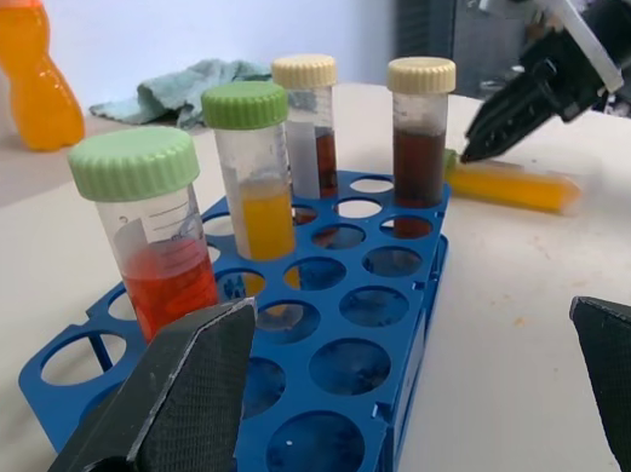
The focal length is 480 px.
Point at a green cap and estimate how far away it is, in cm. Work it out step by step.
Location: (136, 162)
Edge pixels: (74, 177), (193, 151)
Apparent span = √((193 − 74)² + (177 − 151)²) = 122 px
True span ≈ 3.2 cm
Distance from the camera = focal length × true span ÷ apparent span = 480 × 3.2 ÷ 122 = 12.6 cm
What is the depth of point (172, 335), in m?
0.07
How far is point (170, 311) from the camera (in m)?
0.16
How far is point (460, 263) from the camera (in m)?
0.30
